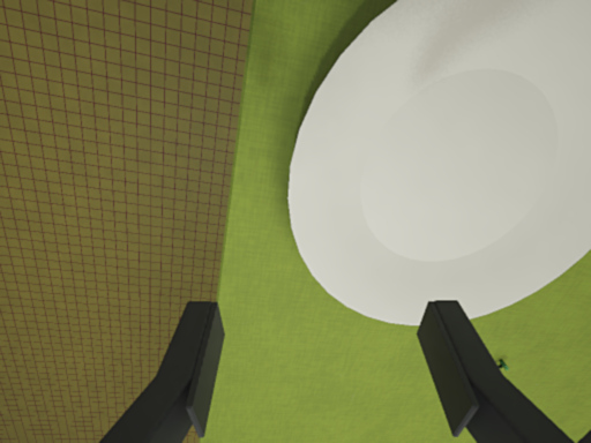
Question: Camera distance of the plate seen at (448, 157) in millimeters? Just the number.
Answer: 236

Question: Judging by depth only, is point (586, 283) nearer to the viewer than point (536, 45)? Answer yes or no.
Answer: no

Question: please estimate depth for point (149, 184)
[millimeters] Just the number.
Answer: 1016

